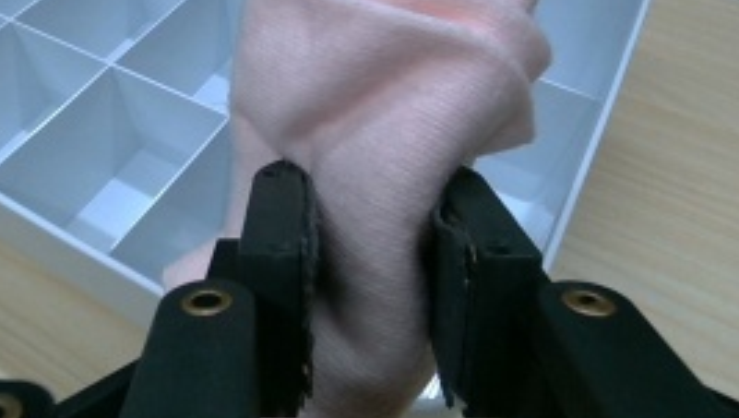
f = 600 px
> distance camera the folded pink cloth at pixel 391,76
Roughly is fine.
about 85 mm
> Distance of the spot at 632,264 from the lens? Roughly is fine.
about 273 mm
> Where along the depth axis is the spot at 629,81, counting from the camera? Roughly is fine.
about 338 mm
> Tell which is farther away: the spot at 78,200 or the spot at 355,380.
the spot at 78,200
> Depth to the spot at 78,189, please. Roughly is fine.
about 255 mm
